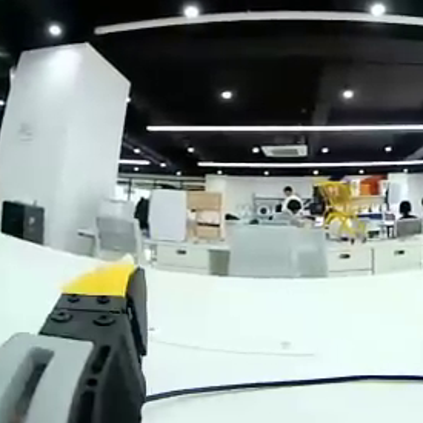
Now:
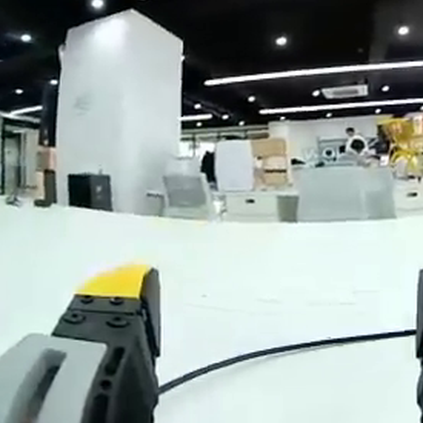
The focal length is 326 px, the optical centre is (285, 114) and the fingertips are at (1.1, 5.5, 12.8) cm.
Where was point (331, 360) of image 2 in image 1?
[291, 398]
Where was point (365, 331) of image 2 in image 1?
[321, 375]
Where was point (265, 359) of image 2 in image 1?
[227, 393]
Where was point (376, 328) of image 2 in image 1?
[332, 373]
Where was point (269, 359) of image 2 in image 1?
[231, 393]
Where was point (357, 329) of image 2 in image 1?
[312, 374]
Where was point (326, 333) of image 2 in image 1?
[281, 376]
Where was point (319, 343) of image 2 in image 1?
[277, 384]
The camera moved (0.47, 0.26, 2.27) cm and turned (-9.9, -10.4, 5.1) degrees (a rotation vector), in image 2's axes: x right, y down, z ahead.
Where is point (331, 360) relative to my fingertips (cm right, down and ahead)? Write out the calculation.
In image 1: (291, 398)
Lens distortion: too large to triangulate
Depth by eye ≈ 22.6 cm
Right of the camera ≈ 4.1 cm
Down from the camera ≈ 21.9 cm
Offset = (right, down, depth) - fingertips = (4.1, 21.9, 22.6) - (1.1, 5.5, 12.8) = (3.0, 16.4, 9.8) cm
If I closed now, would that point be between the fingertips? no
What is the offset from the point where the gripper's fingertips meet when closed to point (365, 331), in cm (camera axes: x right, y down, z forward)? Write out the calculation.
In image 1: (321, 375)
Lens distortion: too large to triangulate
Depth by eye ≈ 27.5 cm
Right of the camera ≈ 8.2 cm
Down from the camera ≈ 22.5 cm
Offset = (right, down, depth) - fingertips = (8.2, 22.5, 27.5) - (1.1, 5.5, 12.8) = (7.1, 17.0, 14.7) cm
If I closed now, would that point be between the fingertips? no
